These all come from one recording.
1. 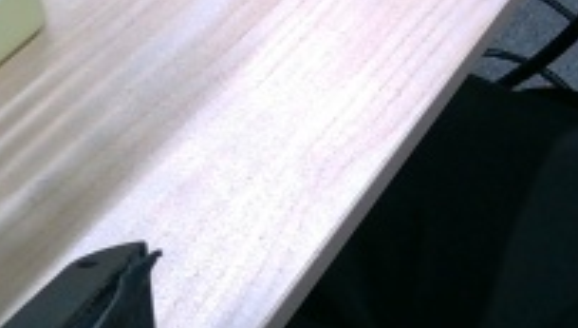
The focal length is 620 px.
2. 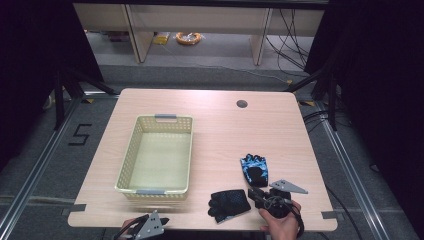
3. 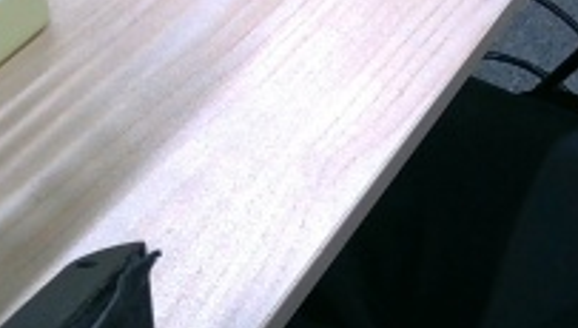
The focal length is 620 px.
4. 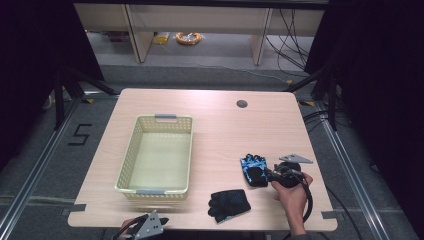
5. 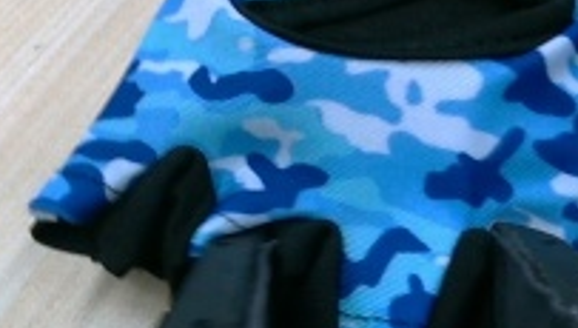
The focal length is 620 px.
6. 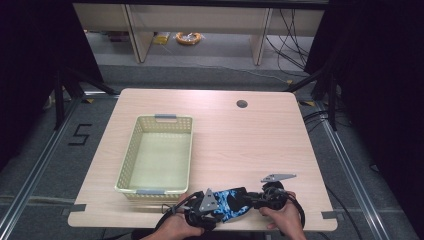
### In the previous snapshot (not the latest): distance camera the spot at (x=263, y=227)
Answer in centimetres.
~9.2 cm

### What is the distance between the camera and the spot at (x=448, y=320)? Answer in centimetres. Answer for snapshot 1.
~25.7 cm

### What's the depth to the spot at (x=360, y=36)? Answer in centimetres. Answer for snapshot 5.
~12.4 cm

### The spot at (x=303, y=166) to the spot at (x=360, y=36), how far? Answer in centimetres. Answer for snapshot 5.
~3.1 cm

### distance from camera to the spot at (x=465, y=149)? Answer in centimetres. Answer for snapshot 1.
~28.1 cm

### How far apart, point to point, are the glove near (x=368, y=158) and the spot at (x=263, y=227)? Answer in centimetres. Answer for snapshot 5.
~2.8 cm

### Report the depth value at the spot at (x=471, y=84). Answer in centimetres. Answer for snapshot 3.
~30.7 cm

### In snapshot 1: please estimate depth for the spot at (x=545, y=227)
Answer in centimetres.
~25.7 cm

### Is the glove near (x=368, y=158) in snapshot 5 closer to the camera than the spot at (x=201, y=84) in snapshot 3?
yep

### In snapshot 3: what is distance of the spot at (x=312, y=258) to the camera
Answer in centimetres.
~12.9 cm

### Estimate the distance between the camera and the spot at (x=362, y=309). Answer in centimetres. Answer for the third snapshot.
~26.5 cm

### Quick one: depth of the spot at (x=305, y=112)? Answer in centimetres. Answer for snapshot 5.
~11.4 cm

